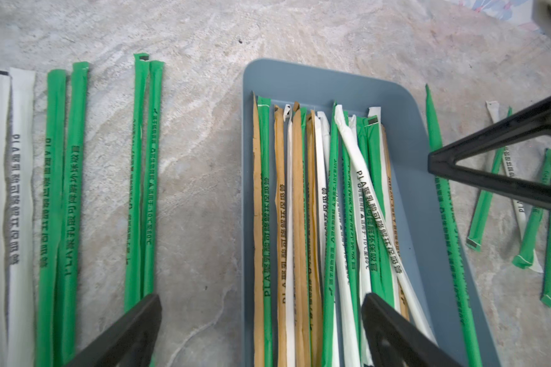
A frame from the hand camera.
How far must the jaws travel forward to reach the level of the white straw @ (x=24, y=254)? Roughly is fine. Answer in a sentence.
The gripper's remaining advance to be level with the white straw @ (x=24, y=254) is 4 centimeters.

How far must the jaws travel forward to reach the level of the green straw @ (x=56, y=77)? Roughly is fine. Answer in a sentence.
The gripper's remaining advance to be level with the green straw @ (x=56, y=77) is 14 centimeters.

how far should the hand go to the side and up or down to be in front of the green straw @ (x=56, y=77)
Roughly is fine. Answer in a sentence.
To line the gripper up with the green straw @ (x=56, y=77), it should move 18 centimeters to the left and 8 centimeters up.

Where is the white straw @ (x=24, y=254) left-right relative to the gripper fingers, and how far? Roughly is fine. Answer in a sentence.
To line the gripper up with the white straw @ (x=24, y=254), it needs to move 16 centimeters to the left.

